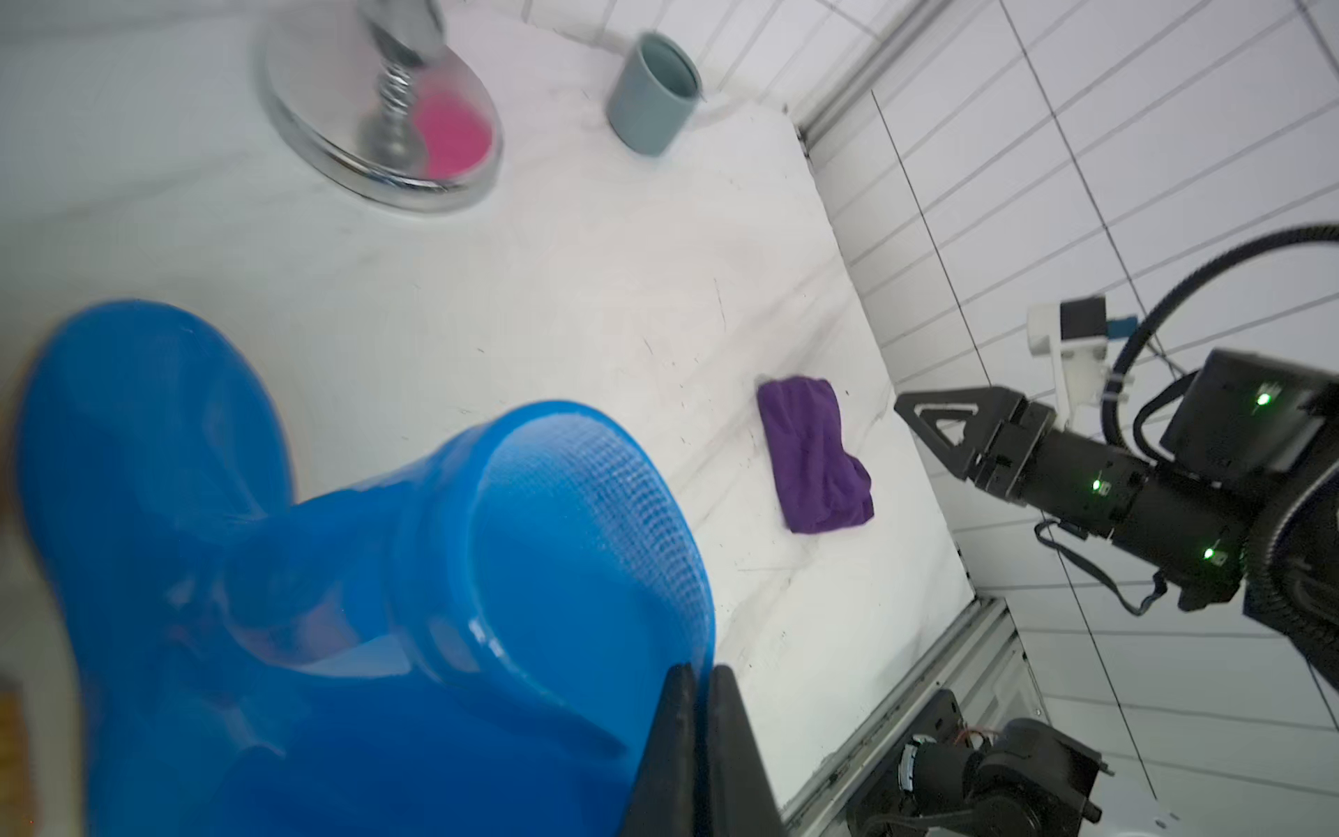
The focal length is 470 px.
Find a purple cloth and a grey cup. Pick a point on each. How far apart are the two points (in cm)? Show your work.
Purple cloth: pixel (825, 498), depth ≈ 48.0 cm
Grey cup: pixel (657, 91), depth ≈ 44.1 cm
Gap across the image ≈ 40.2 cm
Depth gap = 48.0 - 44.1 = 3.9 cm
Straight-line distance = sqrt(gap across the image^2 + depth gap^2) = sqrt(40.2^2 + 3.9^2) = 40.4 cm
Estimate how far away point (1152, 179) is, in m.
0.467
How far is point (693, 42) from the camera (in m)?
0.560
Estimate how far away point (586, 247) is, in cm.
41.7
